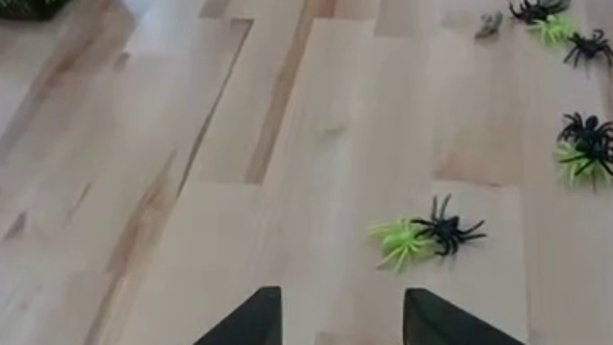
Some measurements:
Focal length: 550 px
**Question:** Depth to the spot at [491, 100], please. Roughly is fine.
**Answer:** I'd estimate 13in.

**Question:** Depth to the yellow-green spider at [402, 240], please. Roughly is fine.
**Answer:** I'd estimate 10in.

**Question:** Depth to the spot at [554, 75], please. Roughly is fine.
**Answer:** I'd estimate 13in.

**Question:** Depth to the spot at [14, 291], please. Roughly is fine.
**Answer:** I'd estimate 10in.

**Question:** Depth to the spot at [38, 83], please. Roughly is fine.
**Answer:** I'd estimate 15in.

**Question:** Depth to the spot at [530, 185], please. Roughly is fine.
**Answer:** I'd estimate 11in.

